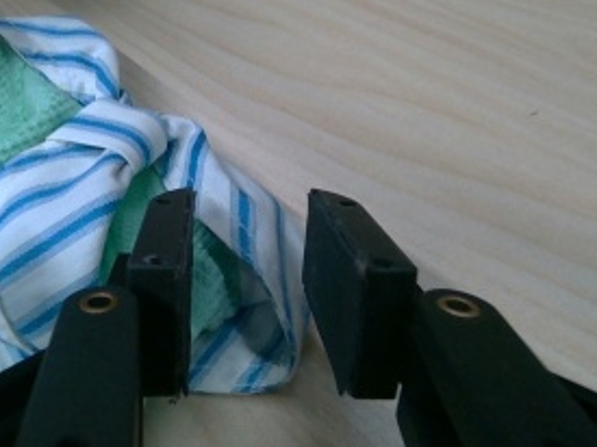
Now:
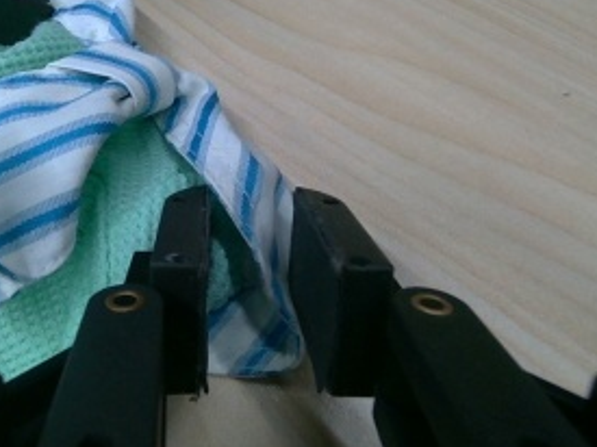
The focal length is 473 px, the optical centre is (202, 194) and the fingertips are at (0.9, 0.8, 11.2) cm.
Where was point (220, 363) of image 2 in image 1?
[223, 383]
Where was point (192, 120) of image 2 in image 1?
[183, 165]
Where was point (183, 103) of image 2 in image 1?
[175, 145]
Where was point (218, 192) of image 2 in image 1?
[213, 231]
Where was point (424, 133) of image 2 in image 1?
[401, 159]
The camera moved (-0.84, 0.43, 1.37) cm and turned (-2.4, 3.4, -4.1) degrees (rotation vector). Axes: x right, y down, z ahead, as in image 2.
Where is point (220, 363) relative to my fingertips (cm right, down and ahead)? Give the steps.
In image 1: (223, 383)
Lens distortion: small
Corrected for the turn = (223, 383) rotated by (2.4, -3.4, 4.1) degrees = (182, 360)
Disparity in x = 182 - 220 = -38 px
Pixels from centre = 182 - 202 = -20 px
Depth = (focal length * move right - pixels from centre * move ahead) / disparity = (473 * (-0.84) - (-20) * 1.37) / (-38) = (-397.32 - (-27.4)) / (-38) = -369.92 / (-38) = 9.7 cm
Right of the camera = (x - centre x) * depth / focal length = (220 - 202) * 9.7 / 473 = 0.4 cm
Down from the camera = (y - centre y) * depth / focal length = (363 - 194) * 9.7 / 473 = 3.5 cm
From the fingertips = (right, down, depth) - fingertips = (0.4, 3.5, 9.7) - (0.9, 0.8, 11.2) = (-0.5, 2.7, -1.5) cm
If I closed now, would that point be between the fingertips? no
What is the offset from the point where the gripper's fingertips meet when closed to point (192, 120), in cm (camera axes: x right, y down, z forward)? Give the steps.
In image 1: (183, 165)
Lens distortion: small
Corrected for the turn = (183, 165) rotated by (2.4, -3.4, 4.1) degrees = (158, 143)
Disparity in x = 158 - 192 = -34 px
Pixels from centre = 158 - 202 = -44 px
Depth = (focal length * move right - pixels from centre * move ahead) / disparity = (473 * (-0.84) - (-44) * 1.37) / (-34) = (-397.32 - (-60.28)) / (-34) = -337.04 / (-34) = 9.9 cm
Right of the camera = (x - centre x) * depth / focal length = (192 - 202) * 9.9 / 473 = -0.2 cm
Down from the camera = (y - centre y) * depth / focal length = (120 - 194) * 9.9 / 473 = -1.5 cm
From the fingertips = (right, down, depth) - fingertips = (-0.2, -1.5, 9.9) - (0.9, 0.8, 11.2) = (-1.1, -2.3, -1.3) cm
If I closed now, would that point be between the fingertips? no
